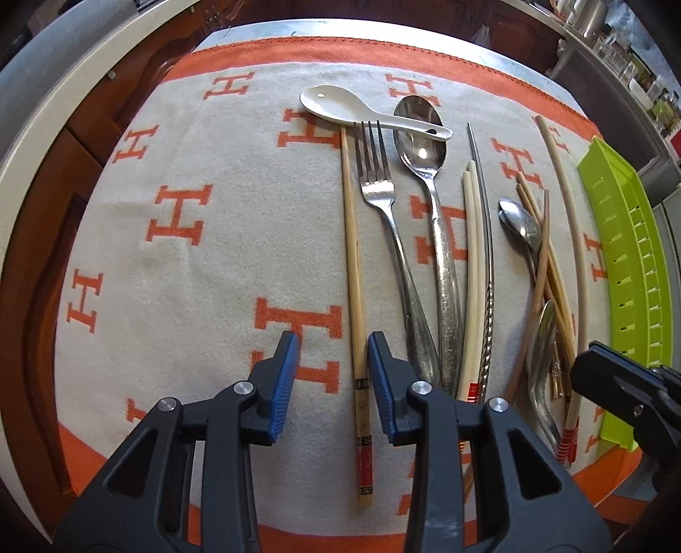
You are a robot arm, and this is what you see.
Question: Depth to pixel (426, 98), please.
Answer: 7.4 inches

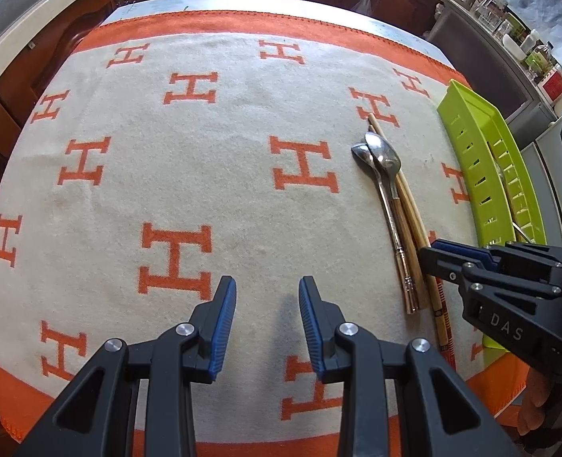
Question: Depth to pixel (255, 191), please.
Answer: 6.2 inches

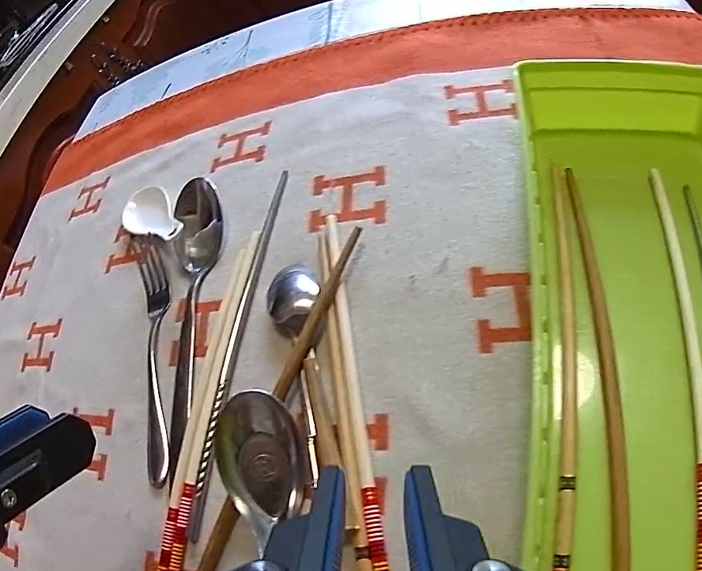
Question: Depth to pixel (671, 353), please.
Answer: 6.8 inches

